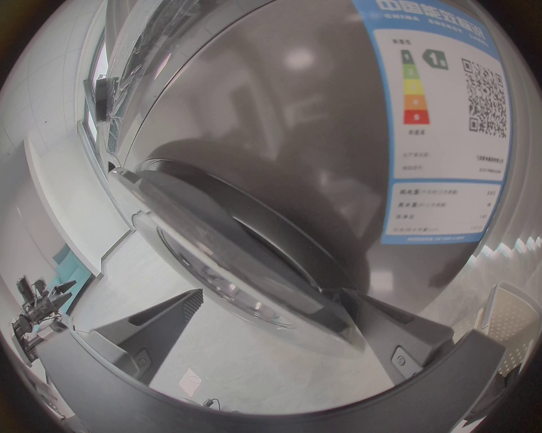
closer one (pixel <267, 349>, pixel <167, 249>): pixel <167, 249>
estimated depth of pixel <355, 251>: 0.077 metres
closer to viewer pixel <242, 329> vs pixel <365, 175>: pixel <365, 175>
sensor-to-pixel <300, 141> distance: 0.053 metres
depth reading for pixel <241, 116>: 0.055 metres
